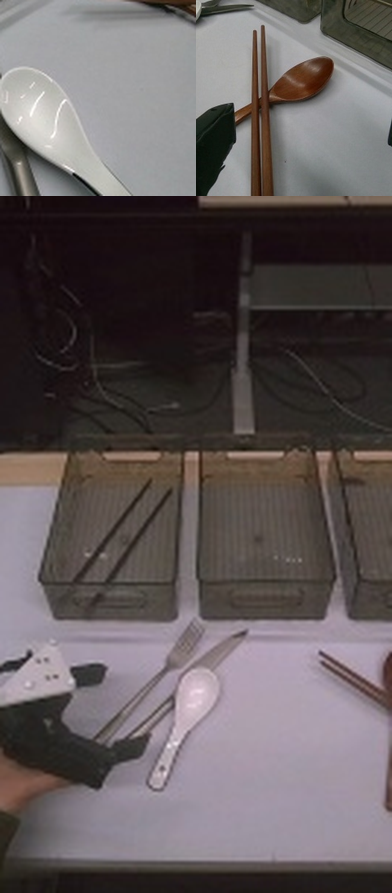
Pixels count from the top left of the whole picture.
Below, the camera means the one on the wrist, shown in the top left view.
Which one is more in the foreground, the point at <155, 48> or the point at <127, 141>?
1. the point at <155, 48> 2. the point at <127, 141>
-> 2. the point at <127, 141>
How far back is the point at <49, 37> relative to the point at <111, 100>, as seen by the camera?
1. 3.8 cm 2. 6.3 cm
-> 1. 3.8 cm
Distance of the point at <109, 84> from the lens?
1. 23.9 cm 2. 75.1 cm 3. 42.4 cm 4. 133.0 cm
-> 1. 23.9 cm
Could you estimate how far the point at <73, 109> is from the camera?
1. 19.0 cm 2. 9.4 cm 3. 38.3 cm 4. 77.4 cm
-> 1. 19.0 cm
Estimate how far the point at <111, 100> lies from the point at <73, 109> in the physical scene.
1. 2.4 cm 2. 7.6 cm 3. 4.3 cm
-> 3. 4.3 cm
Compute the depth of the point at <195, 45> in camera coordinates.
1. 31.3 cm 2. 44.2 cm
-> 1. 31.3 cm
